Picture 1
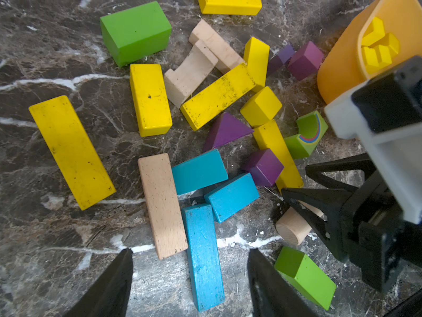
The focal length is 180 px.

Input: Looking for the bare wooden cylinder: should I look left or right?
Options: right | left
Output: right
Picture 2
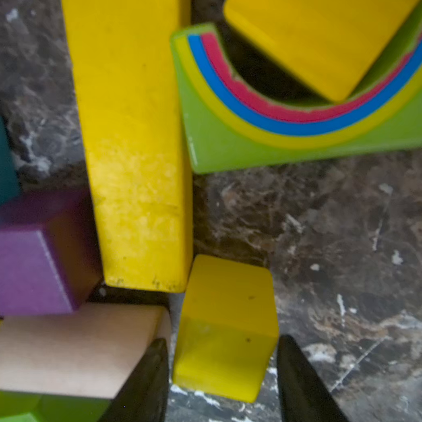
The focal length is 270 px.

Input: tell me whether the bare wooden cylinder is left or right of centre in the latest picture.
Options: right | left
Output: left
